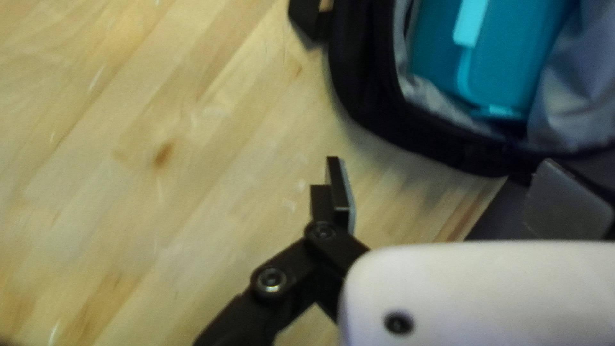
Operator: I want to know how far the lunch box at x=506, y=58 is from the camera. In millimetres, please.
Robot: Approximately 290 mm
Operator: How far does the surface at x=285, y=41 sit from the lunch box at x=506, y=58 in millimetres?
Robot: Approximately 191 mm
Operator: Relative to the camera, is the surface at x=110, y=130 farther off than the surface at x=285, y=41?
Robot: No
